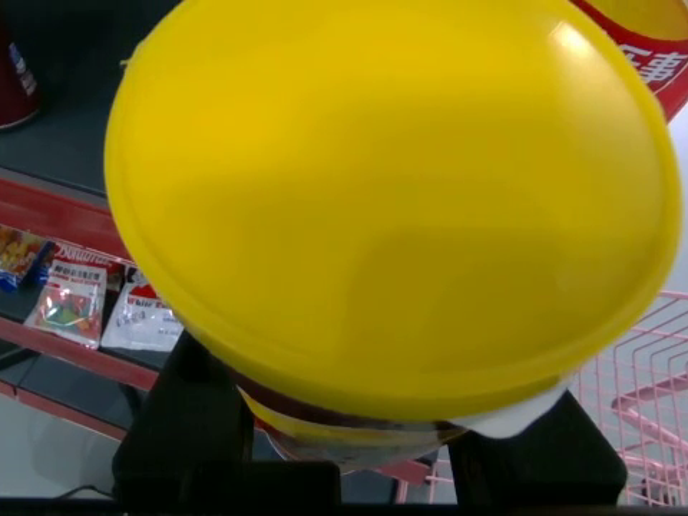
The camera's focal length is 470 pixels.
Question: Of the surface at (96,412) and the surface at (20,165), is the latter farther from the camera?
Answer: Nope

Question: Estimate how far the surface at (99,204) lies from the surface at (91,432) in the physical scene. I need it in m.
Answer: 0.984 metres

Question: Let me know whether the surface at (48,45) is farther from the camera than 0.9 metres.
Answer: Nope

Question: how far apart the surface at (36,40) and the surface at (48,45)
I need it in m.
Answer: 0.015 metres

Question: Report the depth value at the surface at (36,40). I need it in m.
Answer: 0.398 metres

